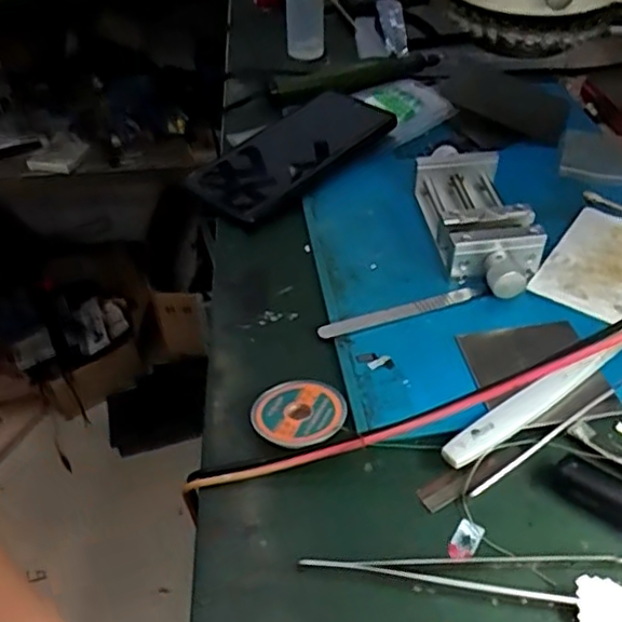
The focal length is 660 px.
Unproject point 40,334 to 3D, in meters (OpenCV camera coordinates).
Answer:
(-0.517, 0.044, 1.266)

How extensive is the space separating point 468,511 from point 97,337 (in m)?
1.094

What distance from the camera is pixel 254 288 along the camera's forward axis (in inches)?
16.13

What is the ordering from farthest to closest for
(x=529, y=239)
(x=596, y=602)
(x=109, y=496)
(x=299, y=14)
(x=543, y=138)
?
(x=109, y=496), (x=299, y=14), (x=543, y=138), (x=529, y=239), (x=596, y=602)

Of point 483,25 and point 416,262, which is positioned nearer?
point 483,25

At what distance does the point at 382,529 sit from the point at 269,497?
5.4 centimetres

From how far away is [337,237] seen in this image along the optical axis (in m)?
0.443

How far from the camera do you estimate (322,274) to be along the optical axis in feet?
1.354

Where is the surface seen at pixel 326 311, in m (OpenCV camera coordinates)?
(0.009, 0.000, 0.384)

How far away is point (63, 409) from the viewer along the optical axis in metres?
1.268

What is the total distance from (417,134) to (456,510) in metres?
0.313

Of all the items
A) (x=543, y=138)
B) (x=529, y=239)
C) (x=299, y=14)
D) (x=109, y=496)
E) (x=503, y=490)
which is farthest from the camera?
(x=109, y=496)

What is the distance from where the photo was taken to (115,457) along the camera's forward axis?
1.259 m

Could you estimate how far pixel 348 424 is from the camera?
31.4cm

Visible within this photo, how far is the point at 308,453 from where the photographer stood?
0.303 meters

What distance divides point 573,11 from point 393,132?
20.9 centimetres

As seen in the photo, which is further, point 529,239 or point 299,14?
point 299,14

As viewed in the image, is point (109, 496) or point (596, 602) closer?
point (596, 602)

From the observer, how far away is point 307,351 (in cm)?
36.5

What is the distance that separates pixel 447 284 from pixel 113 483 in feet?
3.353

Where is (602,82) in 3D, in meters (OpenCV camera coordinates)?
(0.251, -0.197, 0.571)

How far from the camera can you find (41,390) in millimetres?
1256

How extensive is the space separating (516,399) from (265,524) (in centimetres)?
13.8
